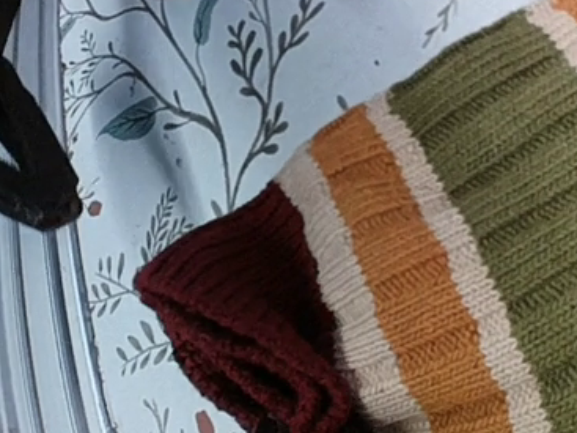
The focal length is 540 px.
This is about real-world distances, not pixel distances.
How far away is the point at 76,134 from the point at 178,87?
0.197 ft

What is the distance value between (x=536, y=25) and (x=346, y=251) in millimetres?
55

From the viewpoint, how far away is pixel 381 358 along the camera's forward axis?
0.285ft

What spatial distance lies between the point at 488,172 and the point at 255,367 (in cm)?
5.4

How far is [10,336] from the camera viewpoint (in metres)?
0.196

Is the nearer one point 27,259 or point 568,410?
point 568,410

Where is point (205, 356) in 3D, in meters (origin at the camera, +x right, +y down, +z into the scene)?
(-0.016, 0.027, 0.102)

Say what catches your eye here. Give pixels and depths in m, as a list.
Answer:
- socks [552, 244]: 0.076 m

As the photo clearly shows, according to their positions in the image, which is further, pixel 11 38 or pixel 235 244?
pixel 11 38

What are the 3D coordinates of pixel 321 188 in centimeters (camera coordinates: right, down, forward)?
(0.7, -0.6, 10.6)

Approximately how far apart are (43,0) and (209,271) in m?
0.246

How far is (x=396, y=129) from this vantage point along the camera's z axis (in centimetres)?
10.0

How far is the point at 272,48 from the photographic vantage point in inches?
5.59

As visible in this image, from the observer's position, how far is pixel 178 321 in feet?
0.324

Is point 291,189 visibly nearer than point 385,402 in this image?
No

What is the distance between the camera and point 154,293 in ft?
0.336

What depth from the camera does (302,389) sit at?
0.087m

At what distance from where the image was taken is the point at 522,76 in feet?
0.283
